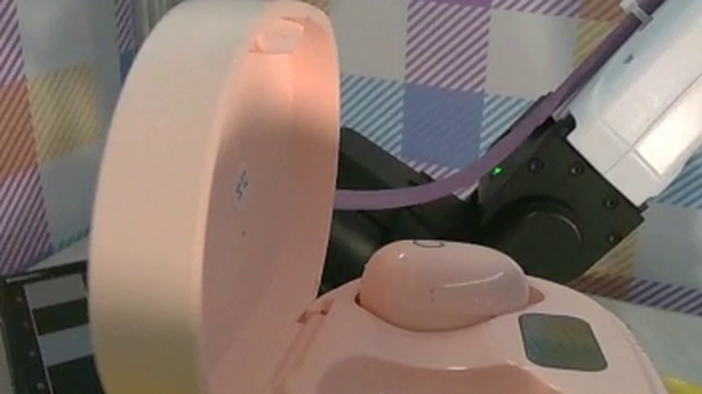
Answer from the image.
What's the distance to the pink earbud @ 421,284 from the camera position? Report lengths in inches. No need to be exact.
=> The distance between the lens and the pink earbud @ 421,284 is 3 inches.
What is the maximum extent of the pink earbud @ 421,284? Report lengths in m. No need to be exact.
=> The real-world length of the pink earbud @ 421,284 comes to approximately 0.02 meters.
